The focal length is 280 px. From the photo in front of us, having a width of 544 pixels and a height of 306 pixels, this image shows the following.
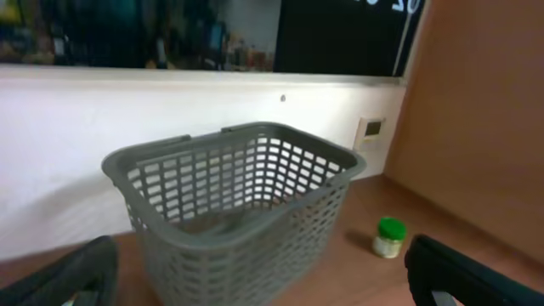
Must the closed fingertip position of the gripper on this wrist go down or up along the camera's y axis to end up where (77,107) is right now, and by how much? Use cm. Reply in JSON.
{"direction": "up", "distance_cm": 12.2}

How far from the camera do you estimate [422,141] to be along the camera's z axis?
1.005m

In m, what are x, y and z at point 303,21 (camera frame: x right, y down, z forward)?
(0.082, -0.351, 0.731)

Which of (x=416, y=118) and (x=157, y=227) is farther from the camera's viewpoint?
(x=416, y=118)

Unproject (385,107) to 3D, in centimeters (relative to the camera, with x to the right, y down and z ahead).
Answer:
(40.5, -16.7, 99.2)

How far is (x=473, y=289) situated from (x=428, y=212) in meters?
1.021

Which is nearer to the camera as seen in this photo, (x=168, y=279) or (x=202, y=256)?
(x=202, y=256)

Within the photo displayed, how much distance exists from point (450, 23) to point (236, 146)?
0.801 metres

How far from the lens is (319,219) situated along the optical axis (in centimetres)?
48.6

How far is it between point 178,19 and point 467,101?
2.856 feet

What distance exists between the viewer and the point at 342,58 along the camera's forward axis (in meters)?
0.845

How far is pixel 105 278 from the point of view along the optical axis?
8.4 cm

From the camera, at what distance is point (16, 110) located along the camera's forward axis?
0.481 meters

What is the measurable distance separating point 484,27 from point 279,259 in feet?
2.931

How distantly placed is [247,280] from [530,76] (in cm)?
89.1

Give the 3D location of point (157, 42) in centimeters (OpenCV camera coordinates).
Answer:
(-24.5, -23.7, 58.2)

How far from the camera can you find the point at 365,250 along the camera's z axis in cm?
72.8

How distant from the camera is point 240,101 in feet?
2.284

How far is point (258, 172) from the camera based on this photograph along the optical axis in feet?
2.429

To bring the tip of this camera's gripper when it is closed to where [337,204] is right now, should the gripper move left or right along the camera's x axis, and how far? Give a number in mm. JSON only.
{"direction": "right", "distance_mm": 121}

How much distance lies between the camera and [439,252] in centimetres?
7.8

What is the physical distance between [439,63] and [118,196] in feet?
3.426

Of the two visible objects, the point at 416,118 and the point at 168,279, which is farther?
the point at 416,118

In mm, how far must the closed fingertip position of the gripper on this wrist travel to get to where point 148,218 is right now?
268

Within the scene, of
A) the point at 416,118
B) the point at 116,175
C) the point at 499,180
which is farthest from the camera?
the point at 416,118

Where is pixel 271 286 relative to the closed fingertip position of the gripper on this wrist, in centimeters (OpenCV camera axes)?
(-0.2, 20.5, 40.1)

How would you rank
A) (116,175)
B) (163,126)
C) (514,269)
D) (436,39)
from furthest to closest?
1. (436,39)
2. (514,269)
3. (163,126)
4. (116,175)
